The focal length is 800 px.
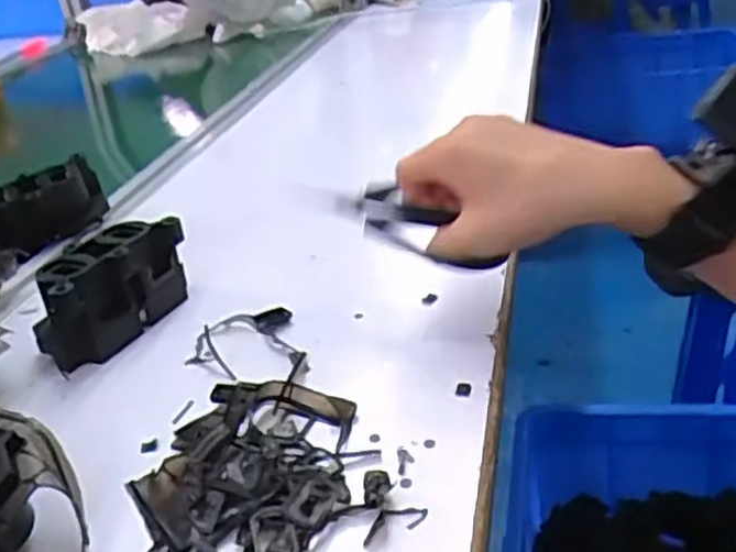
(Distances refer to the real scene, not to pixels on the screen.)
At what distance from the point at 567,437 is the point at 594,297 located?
1.494 feet

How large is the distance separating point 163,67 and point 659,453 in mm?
993

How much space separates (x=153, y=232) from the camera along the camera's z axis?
0.458 metres

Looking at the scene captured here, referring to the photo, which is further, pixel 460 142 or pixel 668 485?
pixel 668 485

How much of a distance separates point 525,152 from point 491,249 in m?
0.049

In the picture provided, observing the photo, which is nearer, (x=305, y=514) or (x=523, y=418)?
(x=305, y=514)

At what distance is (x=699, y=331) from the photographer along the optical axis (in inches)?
42.58

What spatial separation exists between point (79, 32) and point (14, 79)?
0.678ft

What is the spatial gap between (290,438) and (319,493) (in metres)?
0.045

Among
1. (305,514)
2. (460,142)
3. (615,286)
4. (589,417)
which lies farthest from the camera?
(615,286)

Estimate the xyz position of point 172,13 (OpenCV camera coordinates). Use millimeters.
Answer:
(-332, -445, 1359)

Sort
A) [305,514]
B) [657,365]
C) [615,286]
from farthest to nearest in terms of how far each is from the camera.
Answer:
[657,365]
[615,286]
[305,514]

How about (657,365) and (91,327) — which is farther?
(657,365)

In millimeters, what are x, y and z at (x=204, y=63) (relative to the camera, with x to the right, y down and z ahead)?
(-276, -358, 1347)

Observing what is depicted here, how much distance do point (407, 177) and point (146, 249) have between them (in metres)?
0.155

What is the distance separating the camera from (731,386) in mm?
1228

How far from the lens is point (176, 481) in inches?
13.04

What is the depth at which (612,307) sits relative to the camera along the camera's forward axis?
4.478 feet

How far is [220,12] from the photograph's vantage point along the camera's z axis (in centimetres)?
125.8

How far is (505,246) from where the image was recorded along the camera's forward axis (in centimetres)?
38.2

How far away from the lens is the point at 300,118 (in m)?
1.207

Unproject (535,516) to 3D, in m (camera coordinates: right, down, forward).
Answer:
(0.200, 0.287, 0.958)

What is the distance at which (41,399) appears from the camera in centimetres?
40.3
